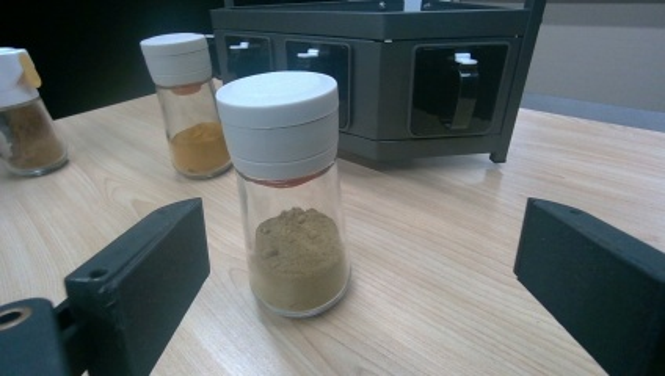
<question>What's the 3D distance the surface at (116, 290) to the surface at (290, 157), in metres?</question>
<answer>about 0.113 m</answer>
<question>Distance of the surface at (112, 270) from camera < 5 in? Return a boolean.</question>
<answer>true</answer>
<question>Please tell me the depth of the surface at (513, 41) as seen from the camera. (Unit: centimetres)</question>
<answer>about 30.5 cm</answer>
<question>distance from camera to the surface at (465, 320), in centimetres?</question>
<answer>about 22.1 cm</answer>
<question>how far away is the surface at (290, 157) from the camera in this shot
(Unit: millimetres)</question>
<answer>about 166 mm</answer>
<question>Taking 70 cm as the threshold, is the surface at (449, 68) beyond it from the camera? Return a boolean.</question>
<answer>false</answer>
